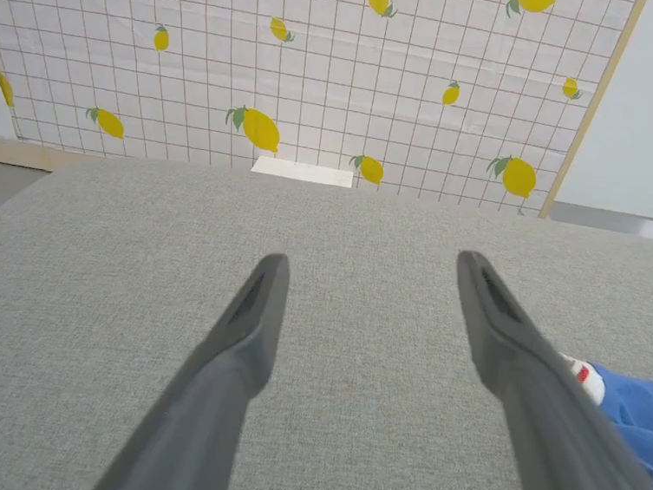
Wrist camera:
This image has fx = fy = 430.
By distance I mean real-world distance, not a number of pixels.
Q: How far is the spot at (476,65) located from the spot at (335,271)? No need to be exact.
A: around 0.69 meters
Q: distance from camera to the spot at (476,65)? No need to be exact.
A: around 0.81 meters
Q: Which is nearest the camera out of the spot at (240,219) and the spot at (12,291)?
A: the spot at (12,291)
